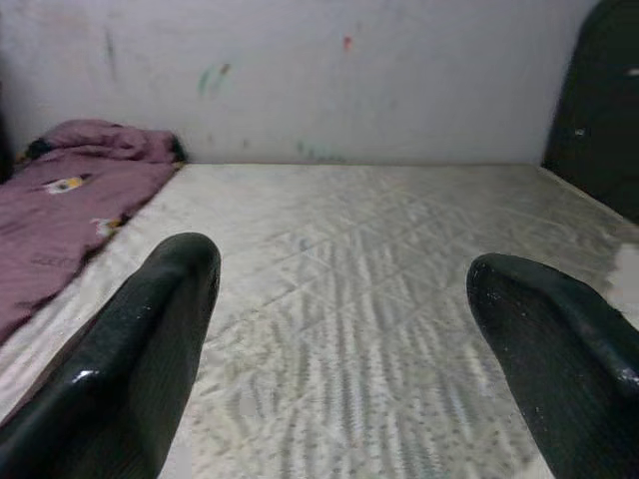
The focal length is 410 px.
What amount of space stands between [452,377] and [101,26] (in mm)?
1331

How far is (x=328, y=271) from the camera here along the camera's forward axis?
2.642 ft

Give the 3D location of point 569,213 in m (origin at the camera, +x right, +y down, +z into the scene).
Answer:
(0.658, -0.069, 1.066)

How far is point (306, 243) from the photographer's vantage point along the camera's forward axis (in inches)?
35.42

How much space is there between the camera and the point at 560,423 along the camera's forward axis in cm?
7.1

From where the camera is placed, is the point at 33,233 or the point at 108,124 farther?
the point at 108,124

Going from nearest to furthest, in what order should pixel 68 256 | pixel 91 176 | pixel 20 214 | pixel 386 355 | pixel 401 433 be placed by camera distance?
pixel 401 433 < pixel 386 355 < pixel 68 256 < pixel 20 214 < pixel 91 176

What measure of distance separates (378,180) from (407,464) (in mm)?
914

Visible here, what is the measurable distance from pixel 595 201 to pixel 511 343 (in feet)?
4.171

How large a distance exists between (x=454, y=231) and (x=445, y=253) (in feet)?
0.385

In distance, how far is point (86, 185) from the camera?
110.4 cm

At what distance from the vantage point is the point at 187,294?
7.9 centimetres

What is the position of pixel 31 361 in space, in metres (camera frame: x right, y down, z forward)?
(-0.425, 0.180, 0.594)

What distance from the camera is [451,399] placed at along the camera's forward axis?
541 mm

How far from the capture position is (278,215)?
102.5 cm

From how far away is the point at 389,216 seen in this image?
103.0 centimetres

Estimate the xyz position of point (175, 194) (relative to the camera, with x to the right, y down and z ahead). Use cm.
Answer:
(-40.8, -12.6, 113.2)

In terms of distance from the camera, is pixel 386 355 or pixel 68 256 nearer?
pixel 386 355

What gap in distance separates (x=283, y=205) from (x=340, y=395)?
629 millimetres

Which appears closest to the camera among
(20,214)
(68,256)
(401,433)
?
(401,433)

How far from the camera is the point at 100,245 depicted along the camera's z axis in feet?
2.845

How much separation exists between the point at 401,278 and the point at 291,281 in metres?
0.215

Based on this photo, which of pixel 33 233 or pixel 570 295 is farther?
pixel 33 233
